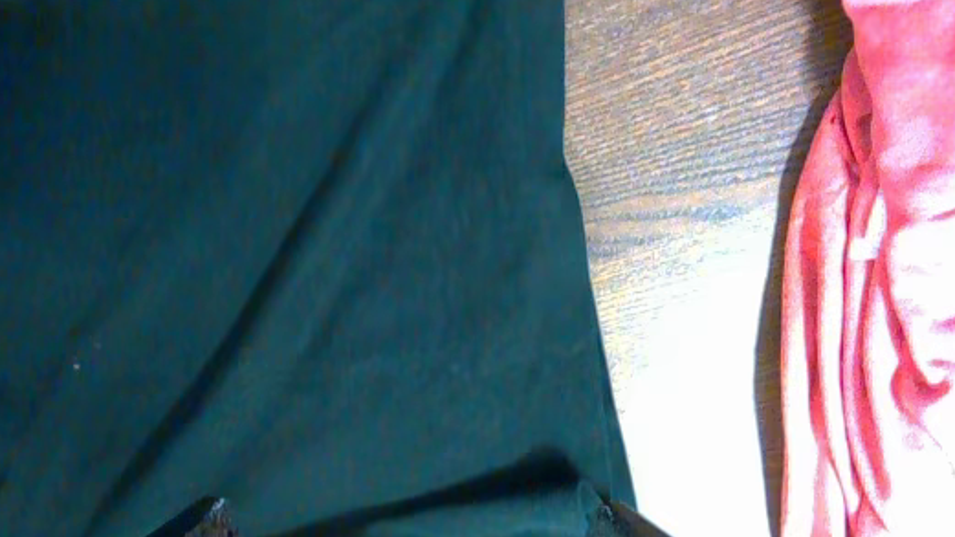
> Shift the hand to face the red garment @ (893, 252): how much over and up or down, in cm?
The in-plane displacement between the gripper axis and the red garment amounts to 18.0 cm right and 0.0 cm up.
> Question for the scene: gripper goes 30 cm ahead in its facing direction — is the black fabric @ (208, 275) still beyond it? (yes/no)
No
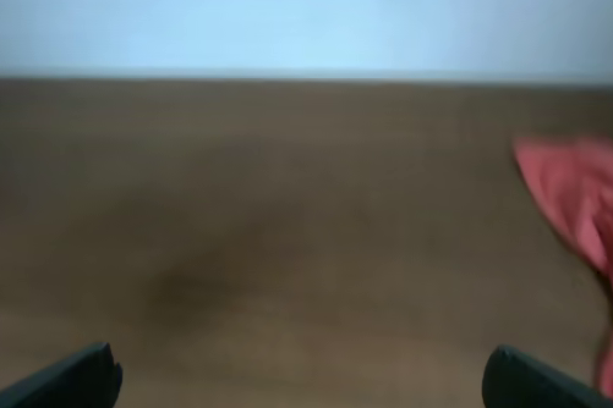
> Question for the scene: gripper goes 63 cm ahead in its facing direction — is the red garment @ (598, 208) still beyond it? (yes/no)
No
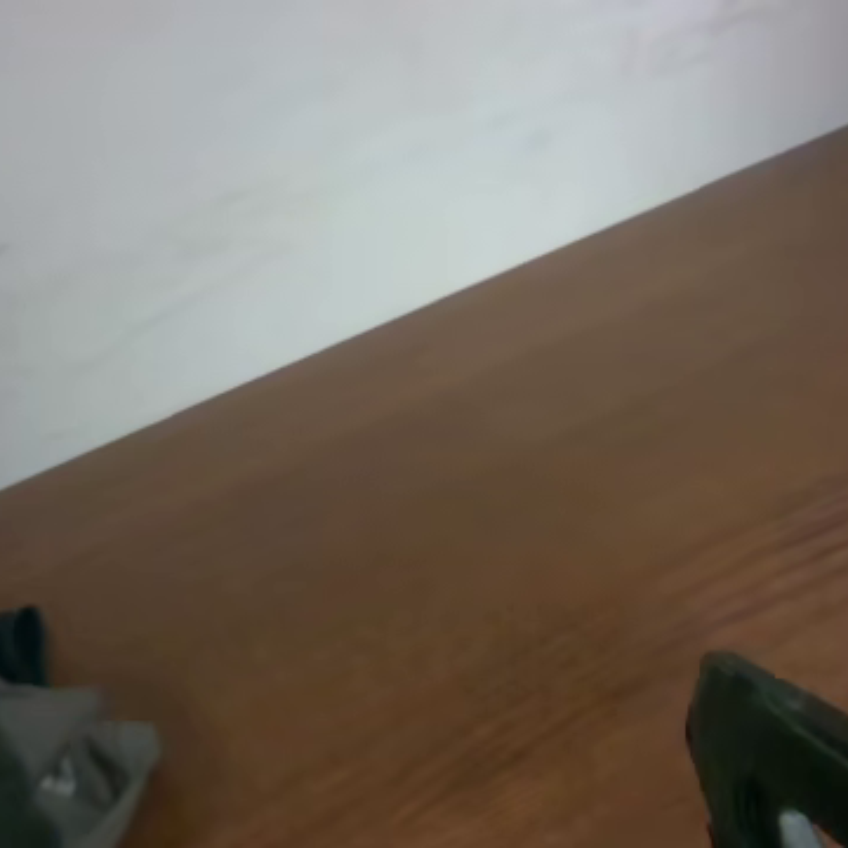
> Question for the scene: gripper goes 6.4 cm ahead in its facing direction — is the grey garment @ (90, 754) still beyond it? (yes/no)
Yes
